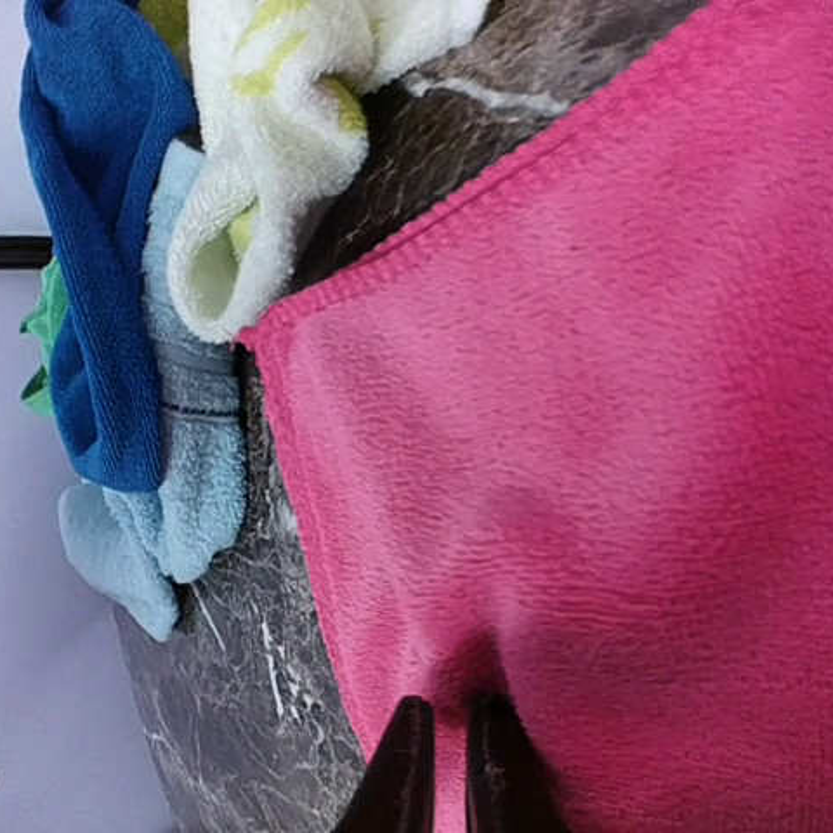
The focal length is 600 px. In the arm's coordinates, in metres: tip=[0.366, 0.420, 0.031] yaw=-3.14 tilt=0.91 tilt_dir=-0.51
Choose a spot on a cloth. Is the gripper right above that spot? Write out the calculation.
Cloth: pixel (44, 320)
Going straight down, the gripper lands at: (449, 719)
Offset right in the image ≈ -0.289 m
Offset up in the image ≈ 0.098 m
Image right, in the arm's axes = (cos(yaw), sin(yaw)) = (cos(-3.14), sin(-3.14)) = (-1.000, -0.002)
Image up, in the arm's axes = (-sin(yaw), cos(yaw)) = (0.002, -1.000)
Move = offset right × image right + offset up × image up = -0.289 × (-1.000, -0.002) + 0.098 × (0.002, -1.000) = (0.289, -0.097) m
New position = tip + move = (0.366, 0.420) + (0.289, -0.097) = (0.655, 0.323) m
Length of the move = √(0.289² + (-0.097)²) = 0.305 m
Lined up (within 0.02 m)? 0.305 ≥ 0.02, so no
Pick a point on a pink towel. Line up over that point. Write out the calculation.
Pink towel: pixel (646, 434)
Going straight down, the gripper lands at: (449, 719)
Offset right in the image ≈ 0.034 m
Offset up in the image ≈ 0.051 m
Image right, in the arm's axes = (cos(yaw), sin(yaw)) = (cos(-3.14), sin(-3.14)) = (-1.000, -0.002)
Image up, in the arm's axes = (-sin(yaw), cos(yaw)) = (0.002, -1.000)
Move = offset right × image right + offset up × image up = 0.034 × (-1.000, -0.002) + 0.051 × (0.002, -1.000) = (-0.034, -0.051) m
New position = tip + move = (0.366, 0.420) + (-0.034, -0.051) = (0.332, 0.369) m
Length of the move = √((-0.034)² + (-0.051)²) = 0.061 m
Lined up before the move (within 0.02 m)? 0.061 ≥ 0.02, so no
